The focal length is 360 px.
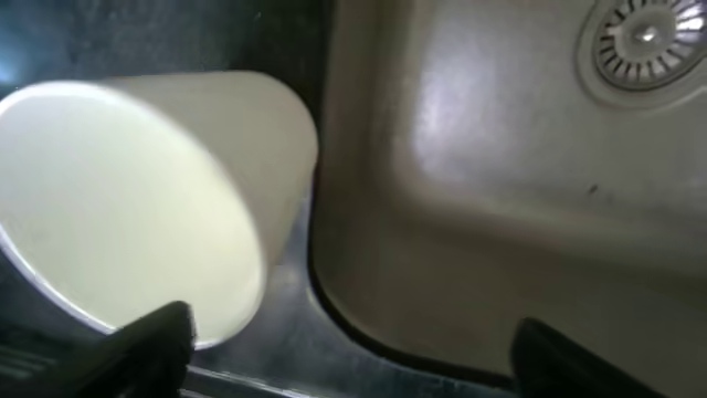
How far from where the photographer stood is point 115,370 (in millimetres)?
67

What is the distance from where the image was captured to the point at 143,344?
0.076 meters

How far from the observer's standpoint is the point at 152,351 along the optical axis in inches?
3.08

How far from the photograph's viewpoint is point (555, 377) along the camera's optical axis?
0.254 feet

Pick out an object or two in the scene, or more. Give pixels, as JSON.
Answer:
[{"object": "white cup", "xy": [145, 199]}]

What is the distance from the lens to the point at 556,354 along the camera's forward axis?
0.252ft

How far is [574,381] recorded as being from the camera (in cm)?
7.0

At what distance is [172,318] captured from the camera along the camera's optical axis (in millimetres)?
88

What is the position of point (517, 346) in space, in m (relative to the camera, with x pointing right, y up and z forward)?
(0.043, -0.038, 0.094)

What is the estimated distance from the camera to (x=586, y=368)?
70 millimetres
